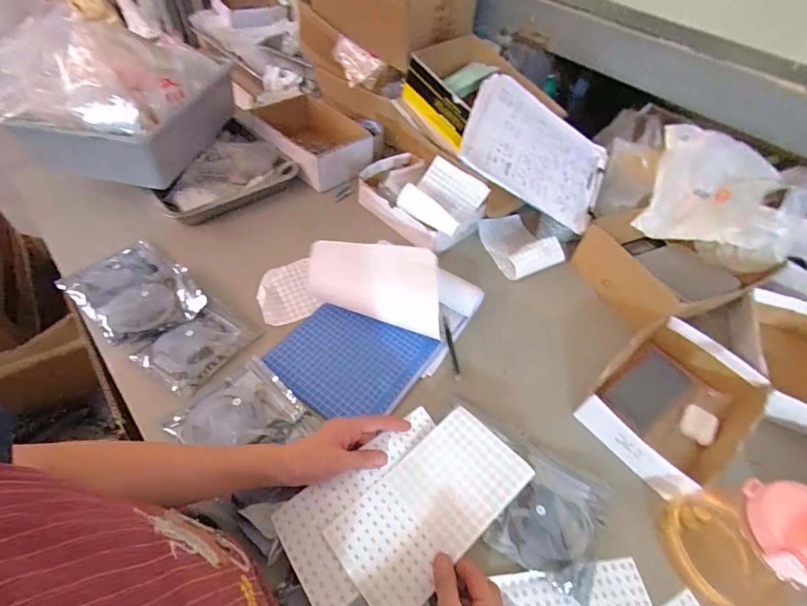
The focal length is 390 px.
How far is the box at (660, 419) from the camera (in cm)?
57.6
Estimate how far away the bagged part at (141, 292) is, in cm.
64.2
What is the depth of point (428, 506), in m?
0.45
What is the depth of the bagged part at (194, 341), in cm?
59.7
